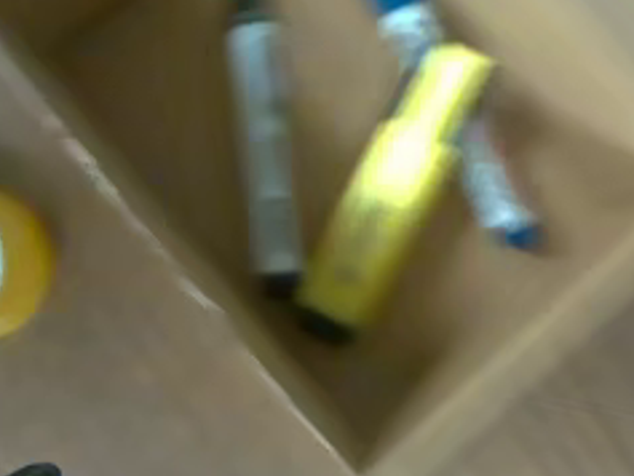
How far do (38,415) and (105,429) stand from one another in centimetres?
2.4

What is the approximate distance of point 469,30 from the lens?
33.7cm

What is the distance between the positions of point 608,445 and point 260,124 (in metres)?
0.186

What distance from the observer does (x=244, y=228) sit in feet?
1.131

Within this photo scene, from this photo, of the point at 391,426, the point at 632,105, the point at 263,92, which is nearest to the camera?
the point at 632,105

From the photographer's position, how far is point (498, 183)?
1.099ft

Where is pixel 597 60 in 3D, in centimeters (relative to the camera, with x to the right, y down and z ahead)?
(8.8, -5.6, 26.1)

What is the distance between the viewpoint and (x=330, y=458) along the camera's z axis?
0.343 metres

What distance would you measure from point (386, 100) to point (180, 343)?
122mm

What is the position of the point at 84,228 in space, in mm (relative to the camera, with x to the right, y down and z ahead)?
(-85, -4, 351)

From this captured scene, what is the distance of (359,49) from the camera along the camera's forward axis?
347mm

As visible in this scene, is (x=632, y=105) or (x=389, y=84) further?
(x=389, y=84)

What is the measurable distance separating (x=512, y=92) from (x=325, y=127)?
0.076 m

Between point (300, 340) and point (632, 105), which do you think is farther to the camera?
point (300, 340)

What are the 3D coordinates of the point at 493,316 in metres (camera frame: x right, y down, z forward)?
(0.069, 0.031, 0.335)

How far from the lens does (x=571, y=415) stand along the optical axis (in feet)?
1.112

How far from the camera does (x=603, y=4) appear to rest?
0.255 m

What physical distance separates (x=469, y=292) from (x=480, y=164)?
0.166 ft

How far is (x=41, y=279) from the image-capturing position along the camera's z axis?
34.6 centimetres

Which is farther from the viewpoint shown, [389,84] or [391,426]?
[389,84]

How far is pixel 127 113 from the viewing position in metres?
0.350

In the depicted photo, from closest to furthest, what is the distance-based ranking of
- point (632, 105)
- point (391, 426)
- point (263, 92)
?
point (632, 105) → point (391, 426) → point (263, 92)

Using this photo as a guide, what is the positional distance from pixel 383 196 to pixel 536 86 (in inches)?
2.81
